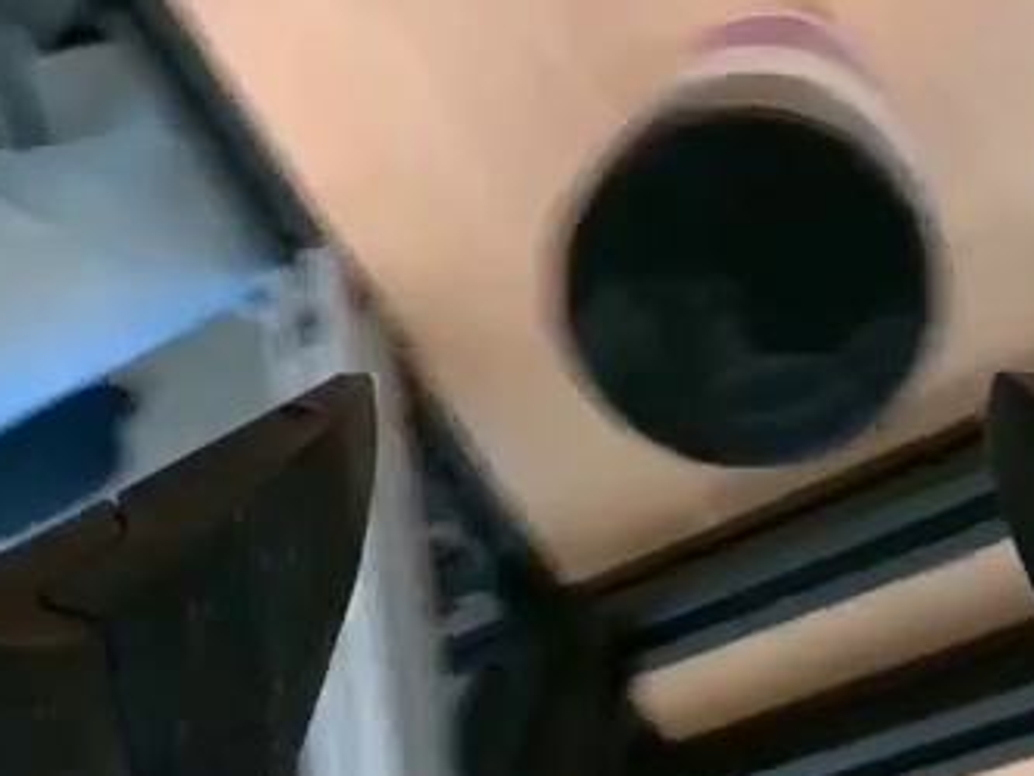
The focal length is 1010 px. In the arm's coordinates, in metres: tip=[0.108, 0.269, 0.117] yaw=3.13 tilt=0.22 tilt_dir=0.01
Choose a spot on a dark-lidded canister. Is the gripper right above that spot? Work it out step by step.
Dark-lidded canister: at (749, 284)
Where the gripper would land: (695, 350)
Error right in the picture ~ 0.006 m
Error up in the picture ~ 0.008 m
Picture right, in the arm's axes = (cos(yaw), sin(yaw)) = (cos(3.13), sin(3.13)) = (-1.000, 0.012)
Picture up, in the arm's axes = (-sin(yaw), cos(yaw)) = (-0.012, -1.000)
Move = error right * picture right + error up * picture up = 0.006 * (-1.000, 0.012) + 0.008 * (-0.012, -1.000) = (-0.006, -0.008) m
Goal = tip + move = (0.108, 0.269) + (-0.006, -0.008) = (0.102, 0.261) m
Length of the move = sqrt((-0.006)**2 + (-0.008)**2) = 0.010 m
Lined up (within 0.02 m)? 0.010 < 0.02, so yes
